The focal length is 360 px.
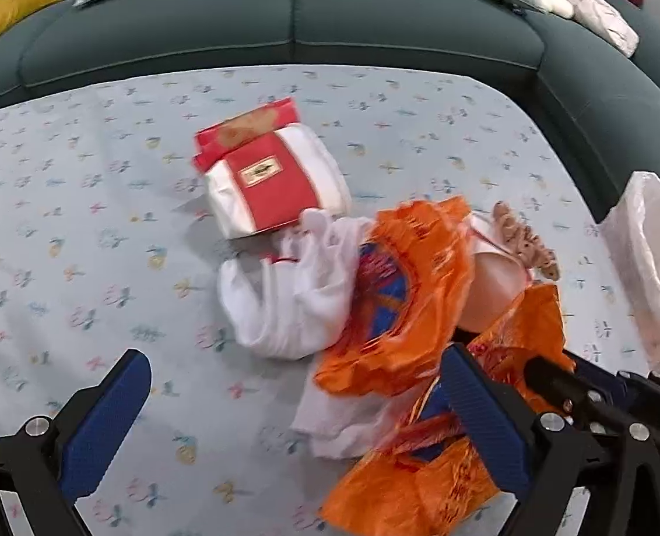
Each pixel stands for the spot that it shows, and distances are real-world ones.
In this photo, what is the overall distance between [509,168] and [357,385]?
0.28m

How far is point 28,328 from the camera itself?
19.2cm

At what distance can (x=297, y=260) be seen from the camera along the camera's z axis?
0.740 ft

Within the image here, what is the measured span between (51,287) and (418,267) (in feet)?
0.84

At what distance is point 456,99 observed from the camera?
378 millimetres

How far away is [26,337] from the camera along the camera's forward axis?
188 mm

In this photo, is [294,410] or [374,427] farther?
[294,410]

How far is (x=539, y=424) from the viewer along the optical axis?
71 millimetres

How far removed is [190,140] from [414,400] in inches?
11.30

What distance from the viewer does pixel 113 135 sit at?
0.974 ft

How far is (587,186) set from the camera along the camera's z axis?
70.0cm

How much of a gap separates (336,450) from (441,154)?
0.27 meters

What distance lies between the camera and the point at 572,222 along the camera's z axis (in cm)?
29.8

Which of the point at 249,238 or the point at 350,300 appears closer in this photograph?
the point at 350,300

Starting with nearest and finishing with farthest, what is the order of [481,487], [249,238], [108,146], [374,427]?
[481,487] → [374,427] → [249,238] → [108,146]

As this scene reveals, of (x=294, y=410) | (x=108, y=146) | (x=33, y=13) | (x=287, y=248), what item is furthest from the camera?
(x=33, y=13)

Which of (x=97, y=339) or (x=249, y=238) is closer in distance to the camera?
(x=97, y=339)

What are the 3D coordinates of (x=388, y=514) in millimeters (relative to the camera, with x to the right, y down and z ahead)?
(27, 104, 124)

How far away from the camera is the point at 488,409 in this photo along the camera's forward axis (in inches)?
3.34

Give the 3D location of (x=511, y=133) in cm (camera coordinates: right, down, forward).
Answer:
(21.5, -15.1, 35.8)

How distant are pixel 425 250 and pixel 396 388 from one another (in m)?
0.07

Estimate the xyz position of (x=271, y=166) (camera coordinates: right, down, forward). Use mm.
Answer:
(-42, -73, 249)

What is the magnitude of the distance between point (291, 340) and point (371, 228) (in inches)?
3.21
